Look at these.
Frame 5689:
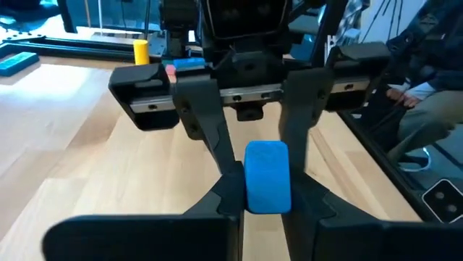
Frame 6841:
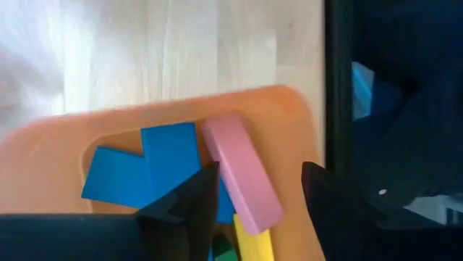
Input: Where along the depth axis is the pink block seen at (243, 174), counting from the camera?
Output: 13.2 cm
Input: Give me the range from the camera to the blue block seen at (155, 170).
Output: 11.9 cm
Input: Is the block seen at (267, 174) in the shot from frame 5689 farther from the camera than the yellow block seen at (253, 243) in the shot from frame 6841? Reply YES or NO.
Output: NO
